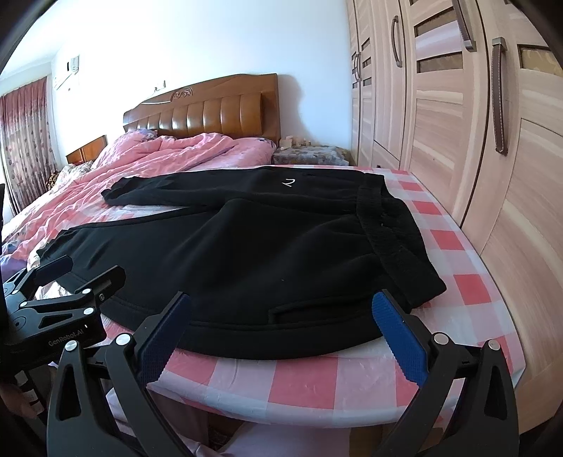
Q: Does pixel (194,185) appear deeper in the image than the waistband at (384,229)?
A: Yes.
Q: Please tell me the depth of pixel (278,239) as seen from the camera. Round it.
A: 30 centimetres.
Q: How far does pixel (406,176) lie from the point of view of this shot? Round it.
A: 52 centimetres.
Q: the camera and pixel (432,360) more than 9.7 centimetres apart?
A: No.
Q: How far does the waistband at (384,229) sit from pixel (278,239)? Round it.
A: 16 centimetres.
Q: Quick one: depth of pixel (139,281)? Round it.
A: 26 centimetres.
